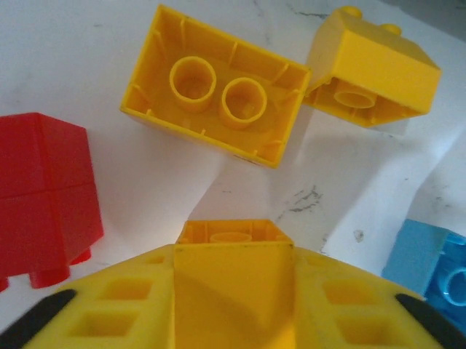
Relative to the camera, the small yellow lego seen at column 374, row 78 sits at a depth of 3.1 in.
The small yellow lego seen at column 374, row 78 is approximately 1.7 in in width.
